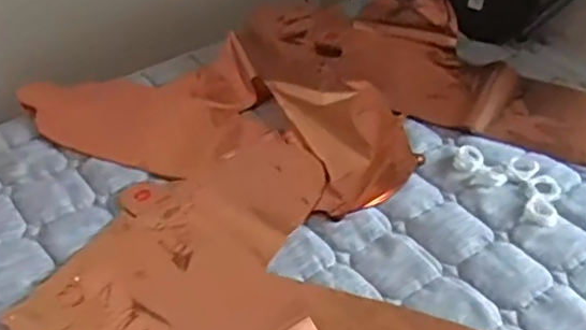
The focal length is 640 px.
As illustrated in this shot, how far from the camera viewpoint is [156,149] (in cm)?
67.1

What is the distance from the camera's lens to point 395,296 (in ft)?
1.703

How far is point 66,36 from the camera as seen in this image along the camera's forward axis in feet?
3.094

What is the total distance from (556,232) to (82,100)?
516mm

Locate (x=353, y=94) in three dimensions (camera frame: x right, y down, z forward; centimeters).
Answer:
(6.6, -7.4, 67.7)

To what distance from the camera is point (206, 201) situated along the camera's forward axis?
60.2 cm

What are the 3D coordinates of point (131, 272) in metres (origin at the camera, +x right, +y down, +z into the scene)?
(-0.134, 0.091, 0.543)

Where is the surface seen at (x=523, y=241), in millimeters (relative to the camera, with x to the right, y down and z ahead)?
(207, 68, 555)

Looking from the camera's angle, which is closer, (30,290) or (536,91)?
(30,290)

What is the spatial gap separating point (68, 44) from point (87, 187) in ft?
1.300

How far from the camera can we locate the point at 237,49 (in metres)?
0.752

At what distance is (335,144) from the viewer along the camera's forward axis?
63.5 centimetres

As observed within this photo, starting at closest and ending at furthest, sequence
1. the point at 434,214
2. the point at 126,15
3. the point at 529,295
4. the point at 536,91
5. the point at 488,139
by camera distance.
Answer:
the point at 529,295 → the point at 434,214 → the point at 488,139 → the point at 536,91 → the point at 126,15

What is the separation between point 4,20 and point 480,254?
28.56 inches

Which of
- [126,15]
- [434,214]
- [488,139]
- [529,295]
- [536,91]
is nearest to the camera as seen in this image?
[529,295]

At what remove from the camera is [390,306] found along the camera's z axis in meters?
0.510

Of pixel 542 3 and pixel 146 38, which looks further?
pixel 146 38

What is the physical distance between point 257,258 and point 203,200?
0.282 ft

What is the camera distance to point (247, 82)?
28.13 inches

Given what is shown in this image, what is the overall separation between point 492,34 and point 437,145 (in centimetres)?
21.7

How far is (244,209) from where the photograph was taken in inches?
23.42

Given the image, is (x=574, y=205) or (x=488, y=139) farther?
(x=488, y=139)

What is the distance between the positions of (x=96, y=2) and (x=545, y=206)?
0.661 meters
